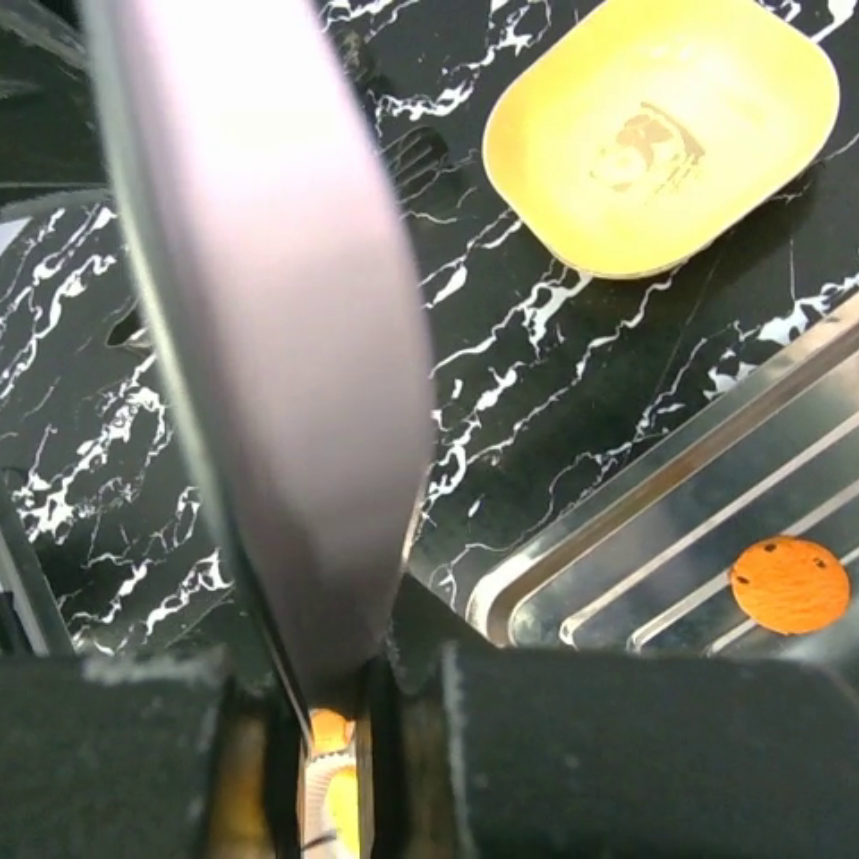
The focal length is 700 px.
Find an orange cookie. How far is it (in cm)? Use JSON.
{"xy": [788, 582], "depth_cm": 30.3}
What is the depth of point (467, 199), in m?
0.422
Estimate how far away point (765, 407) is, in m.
0.324
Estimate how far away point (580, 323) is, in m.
0.376
